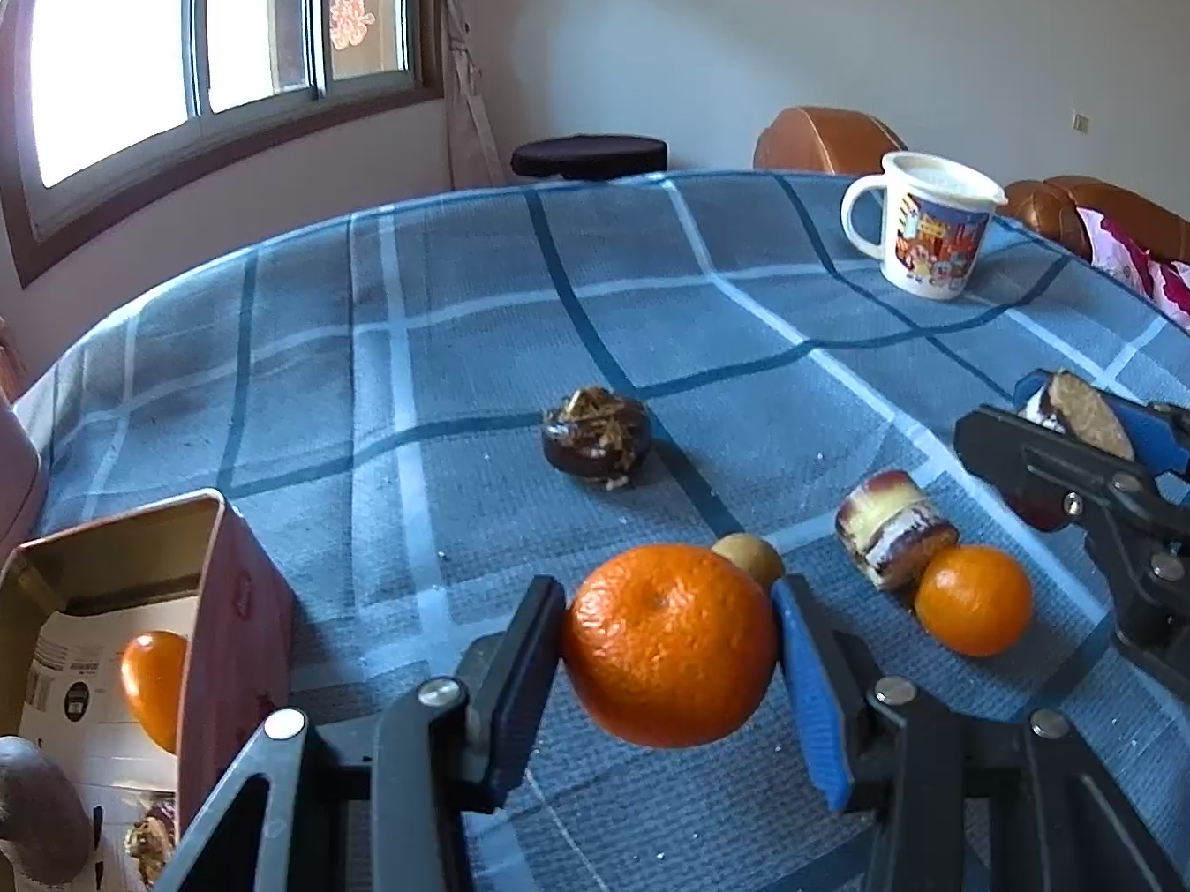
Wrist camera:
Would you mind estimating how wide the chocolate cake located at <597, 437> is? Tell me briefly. About 41 mm across.
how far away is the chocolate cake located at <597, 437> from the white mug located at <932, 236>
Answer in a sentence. They're about 301 mm apart.
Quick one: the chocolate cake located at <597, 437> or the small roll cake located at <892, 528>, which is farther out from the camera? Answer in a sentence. It's the chocolate cake.
